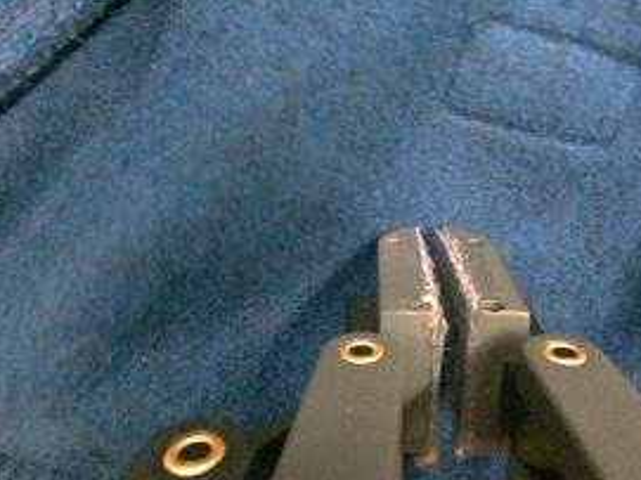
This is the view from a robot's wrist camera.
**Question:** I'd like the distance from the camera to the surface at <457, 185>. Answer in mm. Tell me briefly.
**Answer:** Maybe 114 mm.

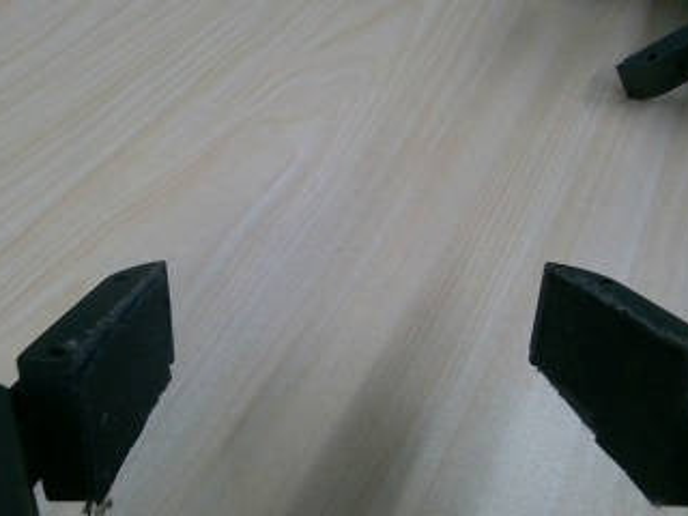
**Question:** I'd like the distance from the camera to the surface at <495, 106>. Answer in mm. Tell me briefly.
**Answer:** Maybe 206 mm.

